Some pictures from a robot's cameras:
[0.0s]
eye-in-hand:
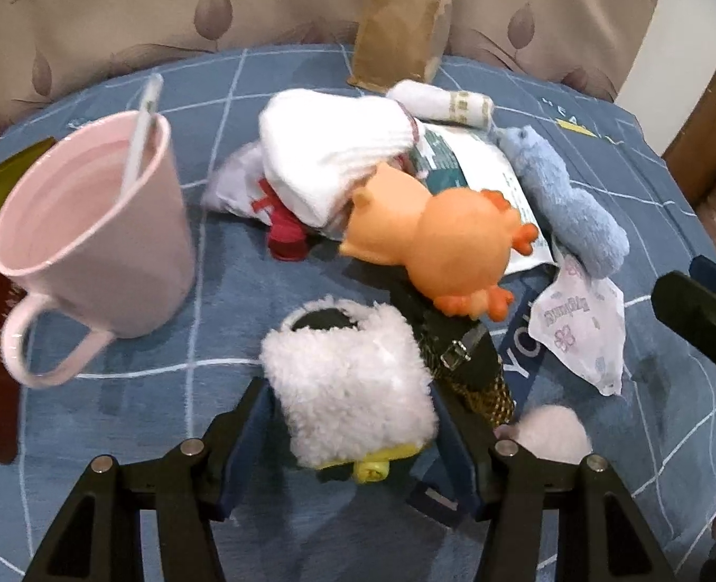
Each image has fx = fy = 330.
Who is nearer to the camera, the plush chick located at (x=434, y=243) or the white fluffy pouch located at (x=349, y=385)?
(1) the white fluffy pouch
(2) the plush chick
(1) the white fluffy pouch

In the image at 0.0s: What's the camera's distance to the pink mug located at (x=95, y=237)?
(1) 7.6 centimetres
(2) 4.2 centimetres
(1) 7.6 centimetres

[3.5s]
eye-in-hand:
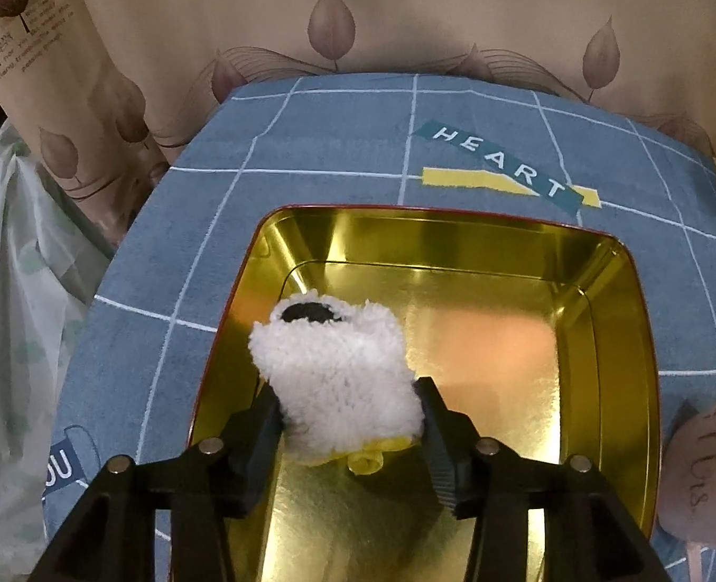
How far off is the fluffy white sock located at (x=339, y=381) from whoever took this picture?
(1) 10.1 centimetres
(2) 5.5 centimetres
(1) 10.1 centimetres

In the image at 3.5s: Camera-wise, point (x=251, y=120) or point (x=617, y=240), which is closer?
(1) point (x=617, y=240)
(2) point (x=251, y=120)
(1) point (x=617, y=240)

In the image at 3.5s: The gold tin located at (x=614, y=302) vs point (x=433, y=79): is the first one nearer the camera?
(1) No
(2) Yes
(2) Yes

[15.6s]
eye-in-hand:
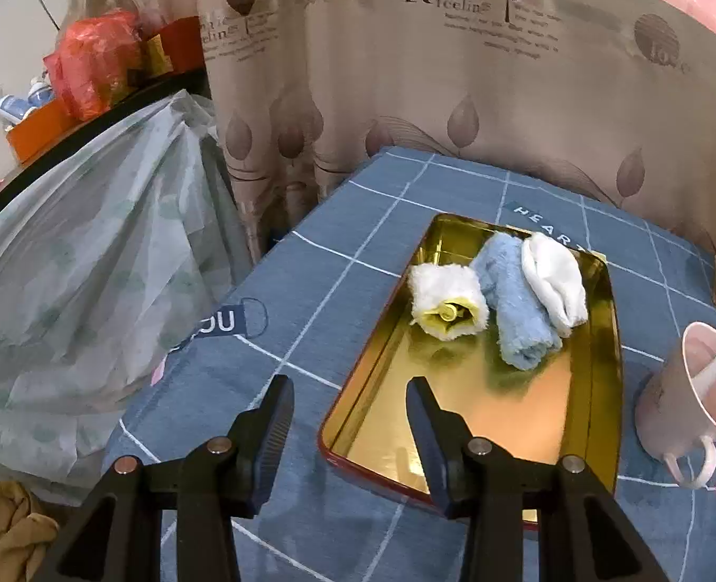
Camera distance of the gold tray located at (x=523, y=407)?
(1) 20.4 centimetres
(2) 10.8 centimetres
(1) 20.4 centimetres

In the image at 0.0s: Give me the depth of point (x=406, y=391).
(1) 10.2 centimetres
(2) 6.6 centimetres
(1) 10.2 centimetres

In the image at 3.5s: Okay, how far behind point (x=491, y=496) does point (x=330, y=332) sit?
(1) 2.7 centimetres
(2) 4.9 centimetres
(2) 4.9 centimetres

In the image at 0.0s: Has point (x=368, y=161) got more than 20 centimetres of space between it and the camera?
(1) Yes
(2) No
(2) No

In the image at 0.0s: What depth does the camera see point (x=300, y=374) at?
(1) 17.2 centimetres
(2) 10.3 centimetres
(2) 10.3 centimetres

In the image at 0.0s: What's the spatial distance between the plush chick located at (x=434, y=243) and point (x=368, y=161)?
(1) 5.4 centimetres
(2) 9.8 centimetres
(1) 5.4 centimetres

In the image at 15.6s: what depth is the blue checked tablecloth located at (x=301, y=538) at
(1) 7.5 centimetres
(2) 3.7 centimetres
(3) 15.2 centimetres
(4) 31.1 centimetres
(3) 15.2 centimetres

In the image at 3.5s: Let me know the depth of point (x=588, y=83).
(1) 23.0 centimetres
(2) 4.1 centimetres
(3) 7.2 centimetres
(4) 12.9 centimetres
(1) 23.0 centimetres

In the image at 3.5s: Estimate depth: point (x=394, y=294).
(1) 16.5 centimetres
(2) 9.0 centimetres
(1) 16.5 centimetres

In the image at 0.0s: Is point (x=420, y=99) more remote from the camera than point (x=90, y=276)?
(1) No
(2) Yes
(2) Yes

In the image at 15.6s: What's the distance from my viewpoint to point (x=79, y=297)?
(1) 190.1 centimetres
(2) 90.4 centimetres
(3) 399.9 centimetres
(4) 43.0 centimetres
(4) 43.0 centimetres

